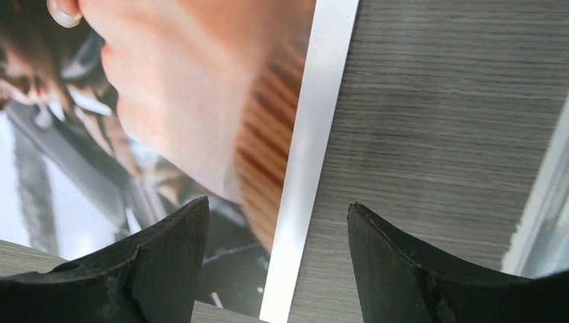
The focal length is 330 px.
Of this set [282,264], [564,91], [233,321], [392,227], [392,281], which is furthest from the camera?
[233,321]

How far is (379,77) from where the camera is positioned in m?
0.14

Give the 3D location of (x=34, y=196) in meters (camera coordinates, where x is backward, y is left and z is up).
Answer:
(-0.202, 0.154, -0.022)

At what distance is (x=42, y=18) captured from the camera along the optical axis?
16.1 cm

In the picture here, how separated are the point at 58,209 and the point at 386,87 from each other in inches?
7.94

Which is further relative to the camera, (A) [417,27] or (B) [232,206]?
(B) [232,206]

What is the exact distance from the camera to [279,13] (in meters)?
0.14

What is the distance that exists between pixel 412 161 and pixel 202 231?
10.0 cm

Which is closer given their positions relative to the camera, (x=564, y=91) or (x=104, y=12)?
(x=564, y=91)

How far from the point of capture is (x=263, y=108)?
15.5 cm

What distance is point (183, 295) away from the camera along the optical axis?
11.5 centimetres

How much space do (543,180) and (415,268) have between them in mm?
112

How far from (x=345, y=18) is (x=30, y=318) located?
0.445 feet

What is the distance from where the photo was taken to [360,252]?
12.2 cm

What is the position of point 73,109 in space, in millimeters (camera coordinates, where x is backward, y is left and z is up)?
(-175, 112, 27)

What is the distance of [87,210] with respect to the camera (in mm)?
197

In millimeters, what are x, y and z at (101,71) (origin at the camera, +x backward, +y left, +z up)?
(-165, 91, 44)

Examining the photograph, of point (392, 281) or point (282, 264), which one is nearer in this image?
point (392, 281)

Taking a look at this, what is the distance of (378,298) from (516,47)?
0.11 meters

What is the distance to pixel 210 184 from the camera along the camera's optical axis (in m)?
0.17

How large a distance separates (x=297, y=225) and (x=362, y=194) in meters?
0.04

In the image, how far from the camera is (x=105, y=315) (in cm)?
6.4

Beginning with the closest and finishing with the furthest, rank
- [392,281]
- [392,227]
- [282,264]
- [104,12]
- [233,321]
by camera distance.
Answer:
[392,281] → [392,227] → [104,12] → [282,264] → [233,321]
